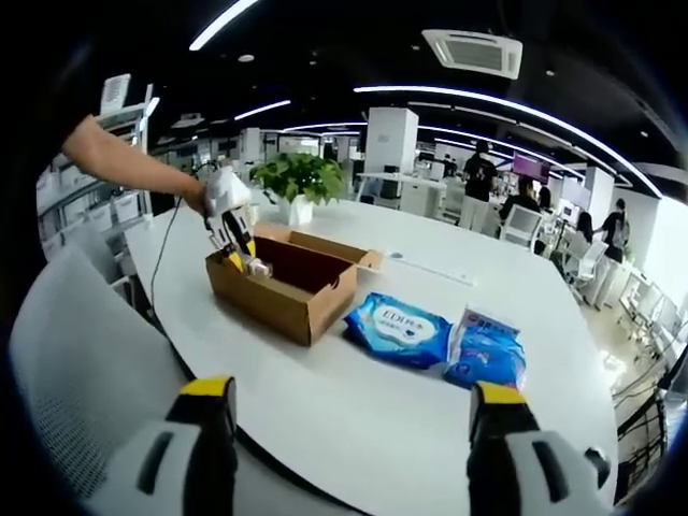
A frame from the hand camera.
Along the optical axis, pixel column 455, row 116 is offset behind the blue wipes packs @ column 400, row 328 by 4.358 m.
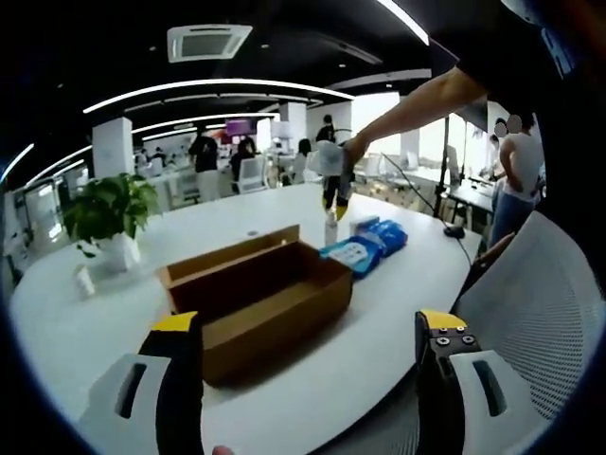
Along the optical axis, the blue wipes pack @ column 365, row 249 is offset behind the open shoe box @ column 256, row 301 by 0.131 m.
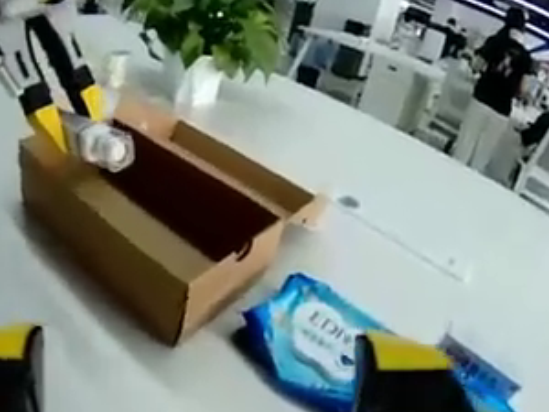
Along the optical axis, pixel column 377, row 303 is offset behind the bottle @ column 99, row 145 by 0.203 m.
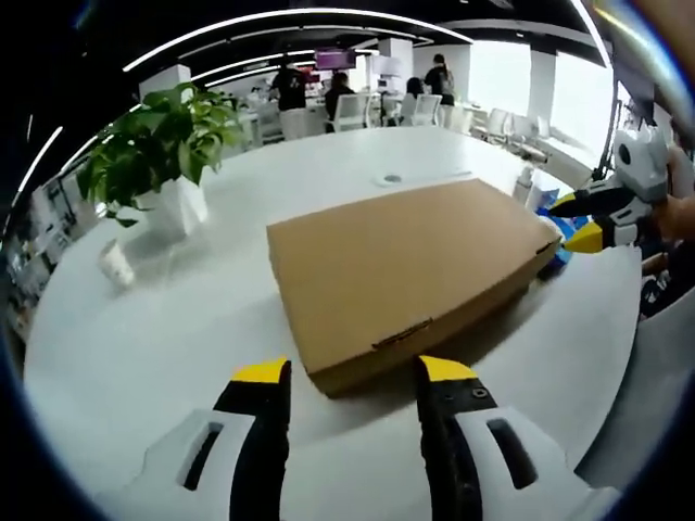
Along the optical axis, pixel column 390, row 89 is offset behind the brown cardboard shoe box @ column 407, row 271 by 2.881 m.
